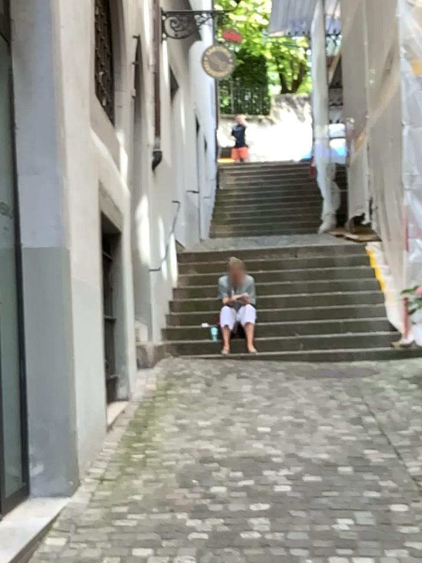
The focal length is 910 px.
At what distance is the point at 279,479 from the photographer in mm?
4806

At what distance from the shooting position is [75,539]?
12.9 ft

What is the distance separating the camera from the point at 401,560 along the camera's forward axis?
3.54 metres

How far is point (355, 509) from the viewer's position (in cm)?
423

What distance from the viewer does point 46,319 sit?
4.76 metres

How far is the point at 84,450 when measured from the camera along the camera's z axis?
4.81 meters

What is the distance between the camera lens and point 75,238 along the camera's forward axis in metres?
4.93

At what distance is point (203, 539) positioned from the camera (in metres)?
3.87
